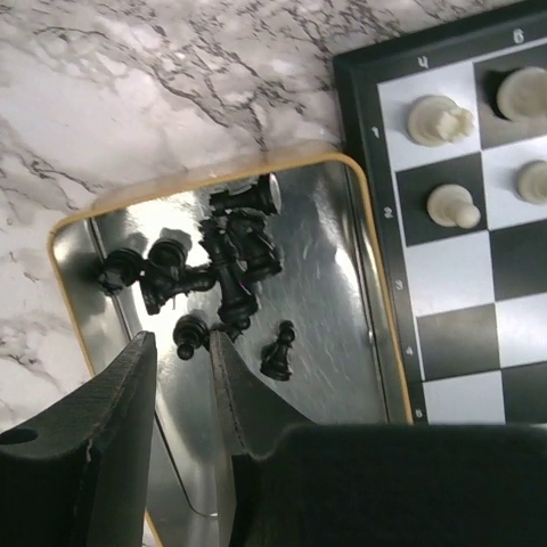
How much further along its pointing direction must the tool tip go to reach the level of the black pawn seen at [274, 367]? Around 3.5 centimeters to go.
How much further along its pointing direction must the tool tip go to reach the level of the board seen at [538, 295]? Around 4.1 centimeters to go.
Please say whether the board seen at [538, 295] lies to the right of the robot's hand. Yes
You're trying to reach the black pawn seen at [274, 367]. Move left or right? It's right for the black pawn seen at [274, 367].
